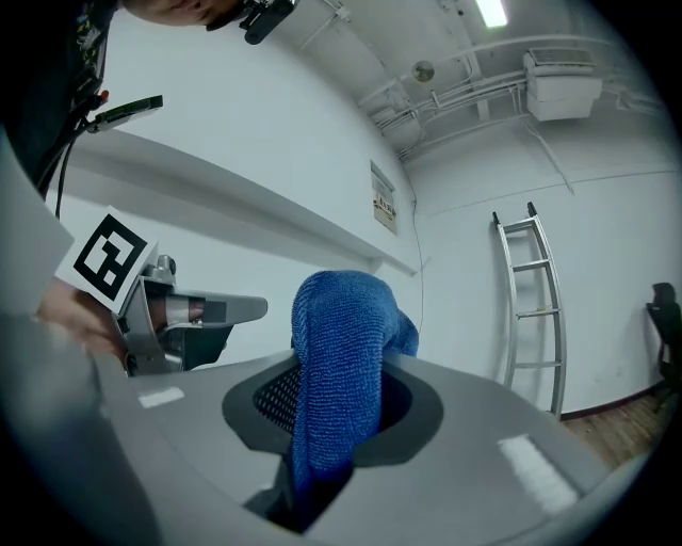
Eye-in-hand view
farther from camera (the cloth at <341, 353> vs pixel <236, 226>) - pixel <236, 226>
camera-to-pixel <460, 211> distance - 1.35 meters
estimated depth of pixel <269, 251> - 0.64 meters
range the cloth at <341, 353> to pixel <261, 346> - 0.63 meters
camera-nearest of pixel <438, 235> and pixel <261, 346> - pixel <261, 346>
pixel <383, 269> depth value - 1.07 meters
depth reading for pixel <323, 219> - 0.67 meters
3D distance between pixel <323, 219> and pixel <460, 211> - 1.50 meters
